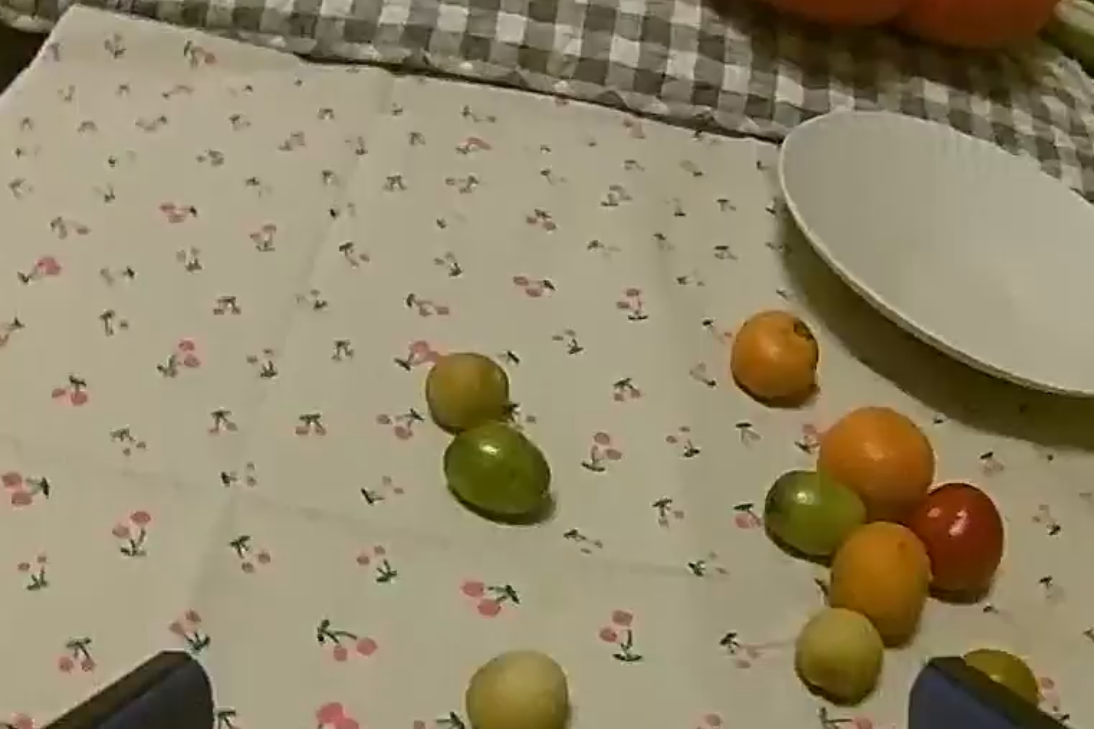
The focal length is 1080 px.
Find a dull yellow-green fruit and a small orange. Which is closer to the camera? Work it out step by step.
Dull yellow-green fruit: at (843, 650), depth ≈ 30.8 cm
Small orange: at (874, 449), depth ≈ 36.3 cm
Compare the depths: 30.8 < 36.3
Closer to the camera: dull yellow-green fruit
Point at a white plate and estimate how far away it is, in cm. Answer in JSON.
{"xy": [953, 235], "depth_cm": 52.4}
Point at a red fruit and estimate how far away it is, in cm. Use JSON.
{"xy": [962, 534], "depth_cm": 34.5}
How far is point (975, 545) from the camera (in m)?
0.345
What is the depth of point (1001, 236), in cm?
52.4
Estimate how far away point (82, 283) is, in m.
0.377
